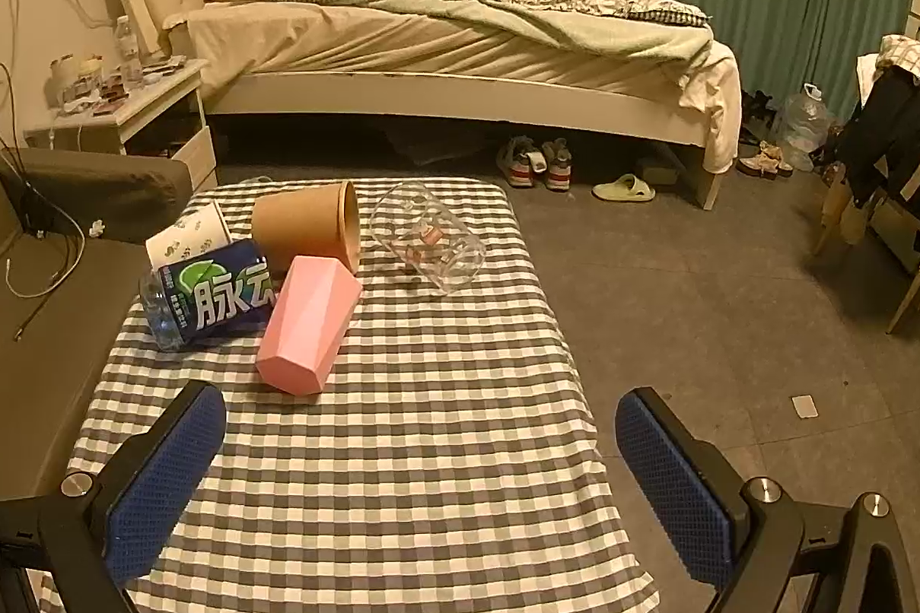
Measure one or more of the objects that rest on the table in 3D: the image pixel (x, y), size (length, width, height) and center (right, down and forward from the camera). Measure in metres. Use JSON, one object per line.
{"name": "pink plastic cup", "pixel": [318, 297], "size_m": [0.097, 0.052, 0.059], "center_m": [-0.112, 0.023, 0.346]}

